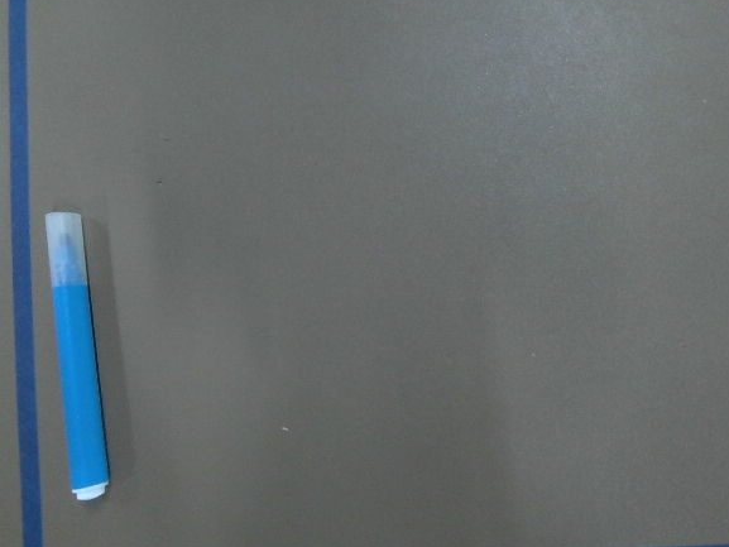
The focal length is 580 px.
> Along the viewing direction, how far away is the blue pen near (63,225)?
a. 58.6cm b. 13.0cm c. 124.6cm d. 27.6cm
d.
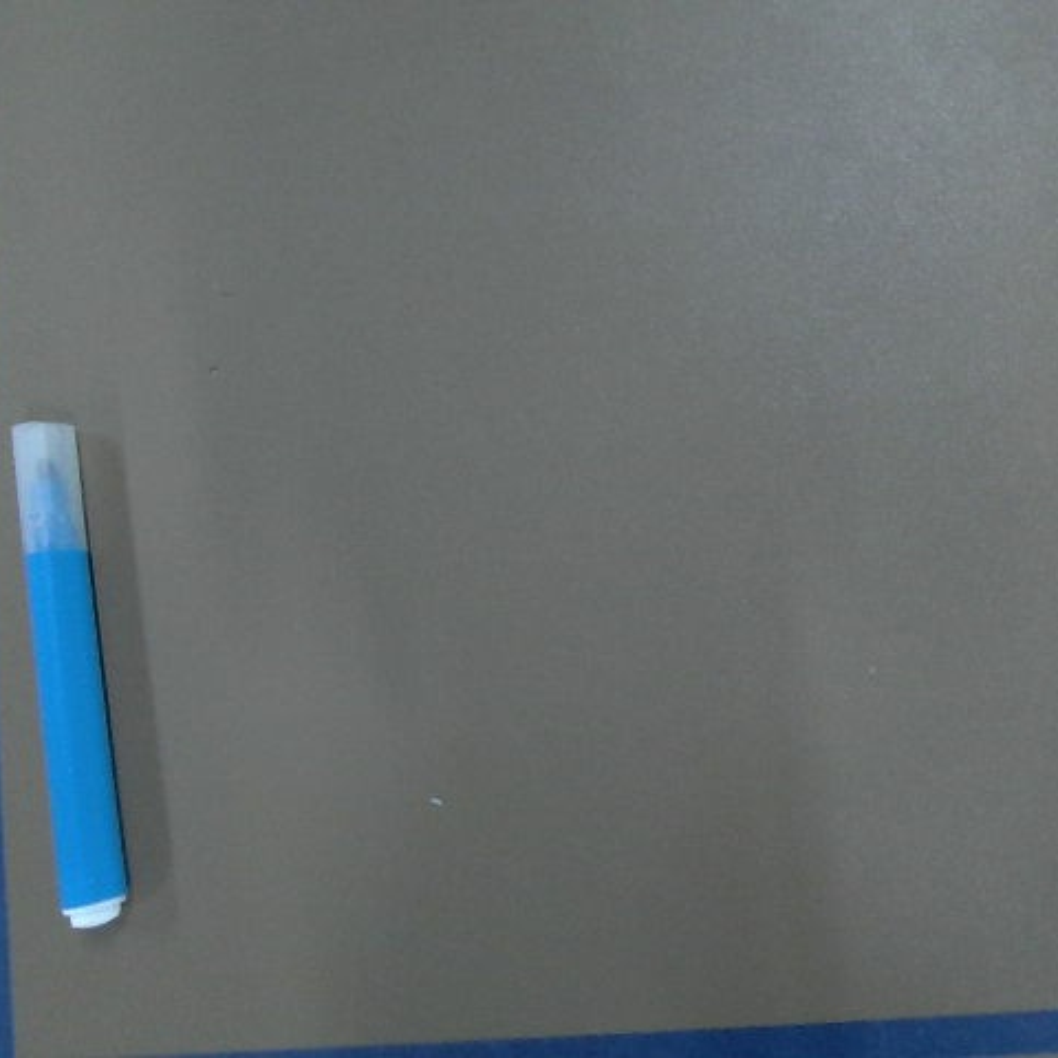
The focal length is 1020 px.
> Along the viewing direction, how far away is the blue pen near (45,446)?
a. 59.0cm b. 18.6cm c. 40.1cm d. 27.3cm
d.
